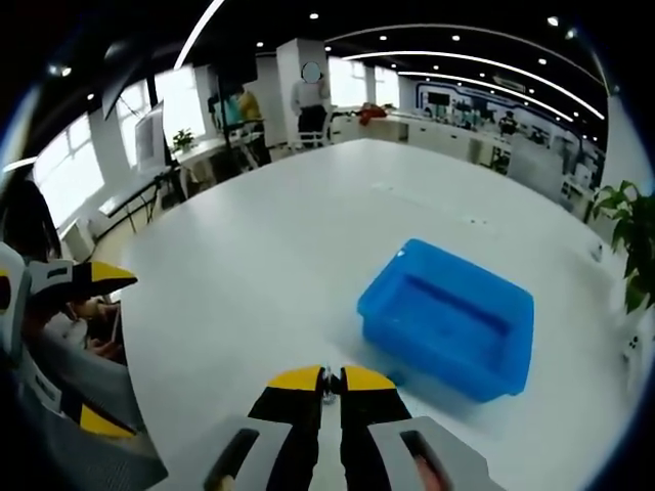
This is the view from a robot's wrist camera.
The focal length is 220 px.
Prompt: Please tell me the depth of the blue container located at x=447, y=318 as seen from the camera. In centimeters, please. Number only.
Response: 21.0

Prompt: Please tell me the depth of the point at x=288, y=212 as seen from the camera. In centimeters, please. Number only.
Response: 41.2

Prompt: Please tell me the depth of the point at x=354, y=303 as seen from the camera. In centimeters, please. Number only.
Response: 24.2

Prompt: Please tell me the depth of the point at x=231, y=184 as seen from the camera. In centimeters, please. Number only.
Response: 58.9

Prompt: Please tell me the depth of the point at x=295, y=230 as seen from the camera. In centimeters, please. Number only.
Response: 36.0

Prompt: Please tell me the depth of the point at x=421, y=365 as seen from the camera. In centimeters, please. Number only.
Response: 16.8

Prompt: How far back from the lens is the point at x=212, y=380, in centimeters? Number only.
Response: 17.1

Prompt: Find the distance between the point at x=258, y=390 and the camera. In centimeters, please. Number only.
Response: 16.7

